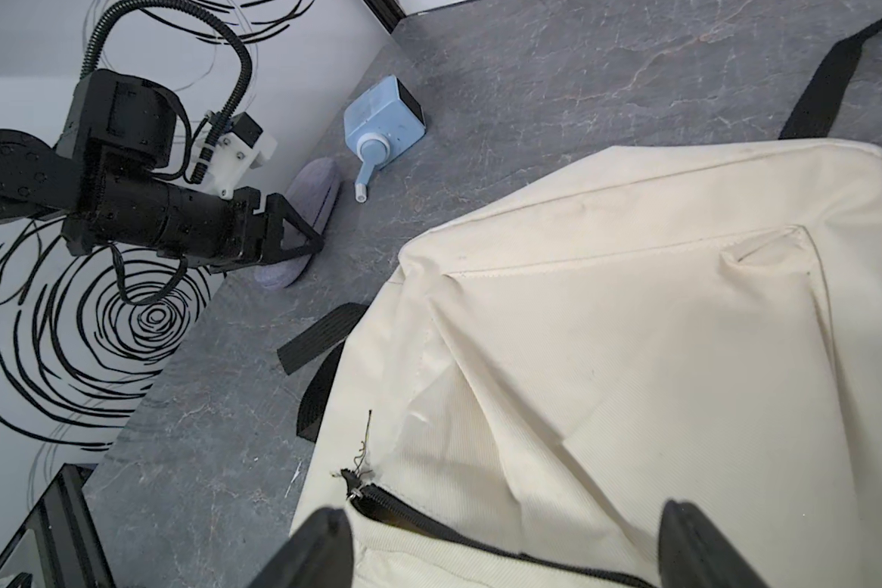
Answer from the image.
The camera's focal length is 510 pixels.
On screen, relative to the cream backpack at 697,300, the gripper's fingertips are lower.
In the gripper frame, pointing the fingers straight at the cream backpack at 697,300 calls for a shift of 92 mm to the right and 46 mm down.
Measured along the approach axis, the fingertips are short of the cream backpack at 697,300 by 145 mm.
